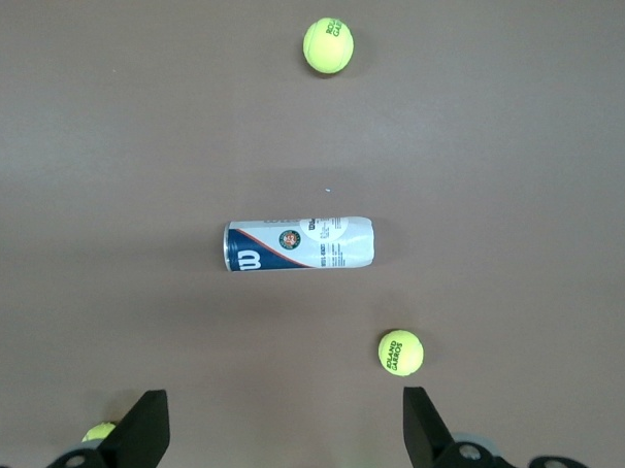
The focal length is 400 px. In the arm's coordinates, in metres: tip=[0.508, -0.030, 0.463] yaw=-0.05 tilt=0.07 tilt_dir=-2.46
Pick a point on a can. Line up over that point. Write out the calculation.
Can: pixel (341, 241)
Spot straight below the gripper: (317, 245)
Gap right in the image ≈ 0.034 m
Gap up in the image ≈ 0.005 m
Image right, in the arm's axes = (cos(yaw), sin(yaw)) = (cos(-0.05), sin(-0.05)) = (0.999, -0.050)
Image up, in the arm's axes = (-sin(yaw), cos(yaw)) = (0.050, 0.999)
Move = gap right × image right + gap up × image up = 0.034 × (0.999, -0.050) + 0.005 × (0.050, 0.999) = (0.034, 0.003) m
Goal = tip + move = (0.508, -0.030) + (0.034, 0.003) = (0.542, -0.027) m
Length of the move = √(0.034² + 0.003²) = 0.034 m
Lined up before the move (within 0.02 m)? 0.034 ≥ 0.02, so no
